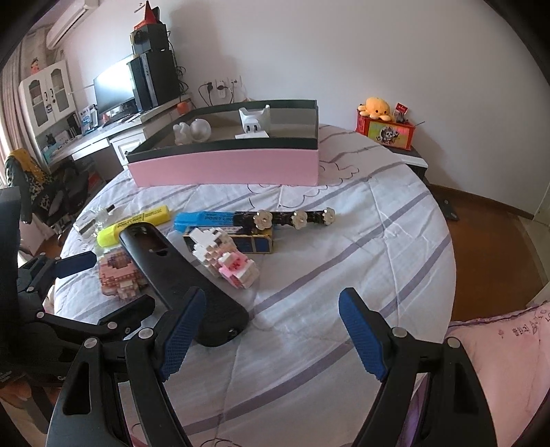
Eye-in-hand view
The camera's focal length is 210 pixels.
Of the spot at pixel (134, 309) and the cloth-covered desk @ (361, 240), the lower depth value goes to the spot at pixel (134, 309).
The spot at pixel (116, 164) is at a depth of 1687 millimeters.
As far as I can tell, the spot at pixel (441, 279) is 137 millimeters from the camera.
As far as I can tell, the spot at pixel (378, 135) is 980 millimeters from the camera.
